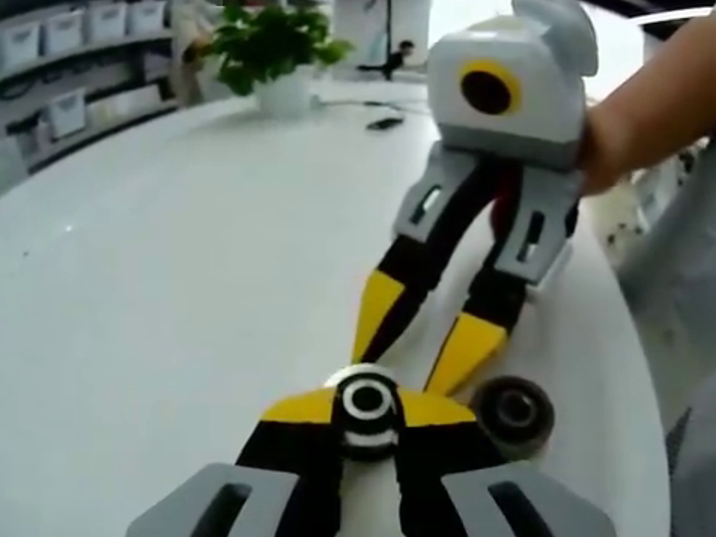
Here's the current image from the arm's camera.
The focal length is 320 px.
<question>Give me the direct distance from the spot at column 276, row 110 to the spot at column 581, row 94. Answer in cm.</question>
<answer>Close to 71.6 cm.</answer>
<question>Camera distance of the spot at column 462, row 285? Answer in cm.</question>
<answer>The camera is 21.4 cm from the spot at column 462, row 285.</answer>
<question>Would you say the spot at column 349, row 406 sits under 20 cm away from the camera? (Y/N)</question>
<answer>Y</answer>
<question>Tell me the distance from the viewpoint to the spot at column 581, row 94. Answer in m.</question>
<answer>0.105 m from the camera.</answer>
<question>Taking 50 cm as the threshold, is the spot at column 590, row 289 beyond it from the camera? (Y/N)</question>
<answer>N</answer>
